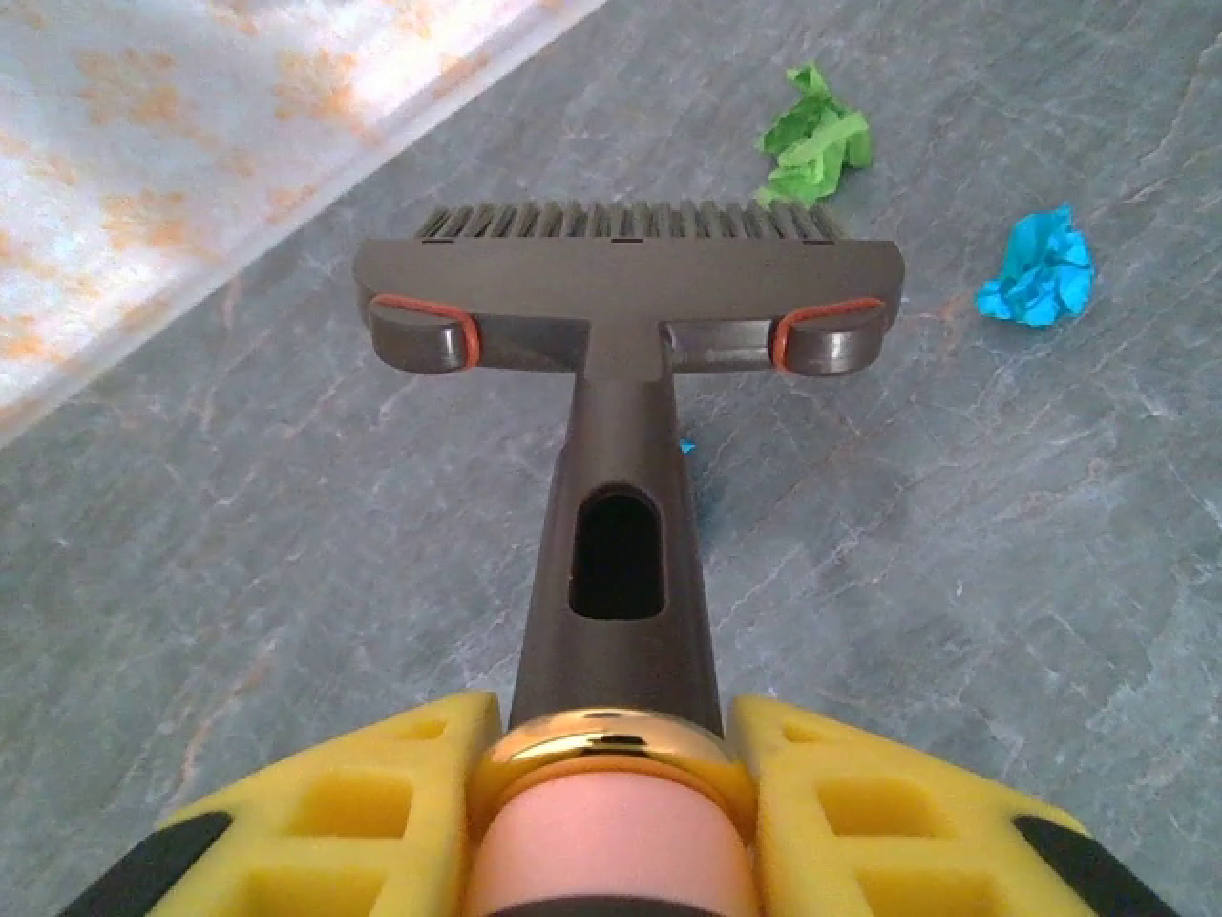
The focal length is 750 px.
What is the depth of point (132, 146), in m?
0.427
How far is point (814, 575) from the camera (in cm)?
30.2
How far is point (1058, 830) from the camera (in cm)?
6.6
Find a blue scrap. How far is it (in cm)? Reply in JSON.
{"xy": [1041, 285], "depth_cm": 26.8}
